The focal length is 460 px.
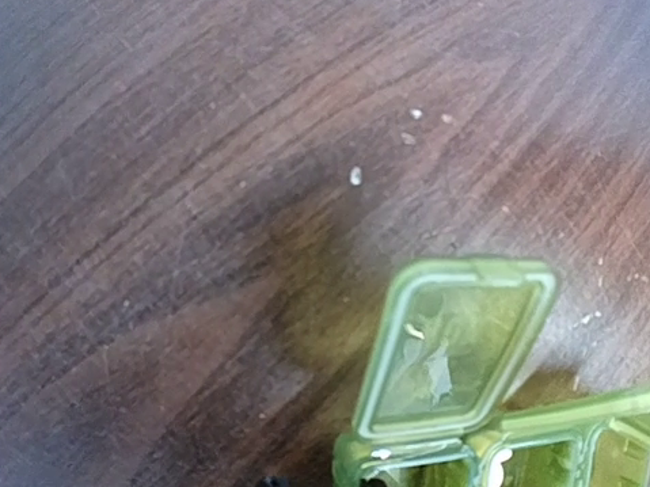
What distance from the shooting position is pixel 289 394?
98mm

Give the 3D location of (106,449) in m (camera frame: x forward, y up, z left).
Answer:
(0.090, -0.047, 0.050)

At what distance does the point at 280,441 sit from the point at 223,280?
0.128 feet

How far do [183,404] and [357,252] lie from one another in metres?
0.05

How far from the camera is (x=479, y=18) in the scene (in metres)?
0.11

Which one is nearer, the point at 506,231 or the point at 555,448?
the point at 555,448

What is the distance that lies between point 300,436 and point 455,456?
36mm

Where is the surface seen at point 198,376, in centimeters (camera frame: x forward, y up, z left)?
(9.4, -2.9, 2.8)

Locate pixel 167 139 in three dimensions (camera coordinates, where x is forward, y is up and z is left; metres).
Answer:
(0.094, 0.023, 0.034)

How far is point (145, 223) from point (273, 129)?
34 millimetres

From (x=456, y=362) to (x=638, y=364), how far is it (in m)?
0.09

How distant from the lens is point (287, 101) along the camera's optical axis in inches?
3.87

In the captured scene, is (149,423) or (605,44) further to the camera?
(605,44)

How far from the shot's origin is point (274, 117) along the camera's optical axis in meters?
0.10

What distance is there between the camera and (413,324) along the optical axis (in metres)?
0.07

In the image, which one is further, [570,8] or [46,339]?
[570,8]

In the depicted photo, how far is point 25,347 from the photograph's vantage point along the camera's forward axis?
87 millimetres

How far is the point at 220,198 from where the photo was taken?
0.10 metres

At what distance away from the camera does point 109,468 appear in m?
0.09

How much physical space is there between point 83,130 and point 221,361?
60 mm

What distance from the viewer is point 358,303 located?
10.1 centimetres
